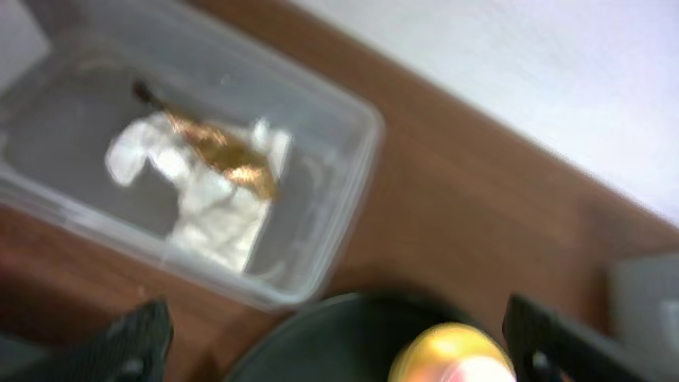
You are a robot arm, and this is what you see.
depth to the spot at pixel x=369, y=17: 464 mm
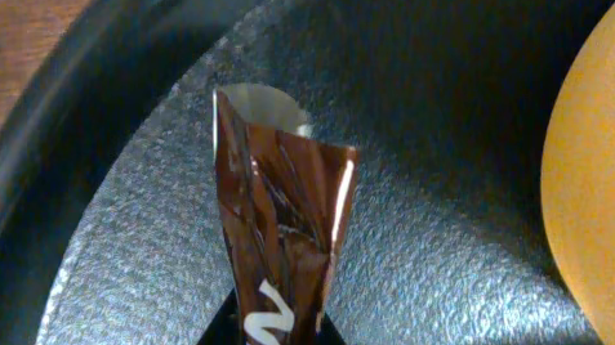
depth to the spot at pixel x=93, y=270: 98 mm
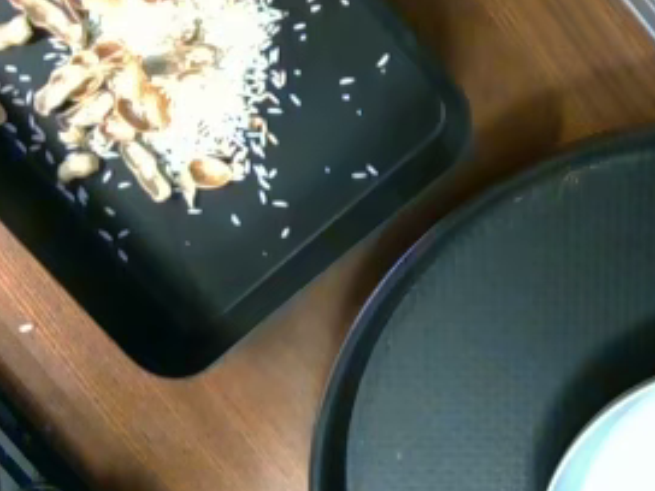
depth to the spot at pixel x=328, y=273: 379 mm
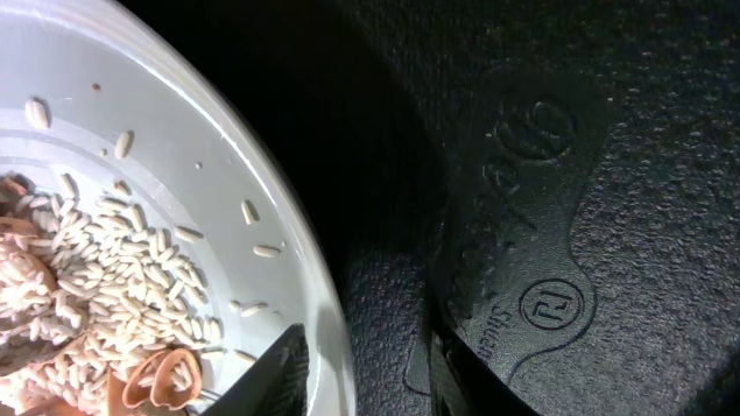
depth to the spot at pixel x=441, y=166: 83 mm
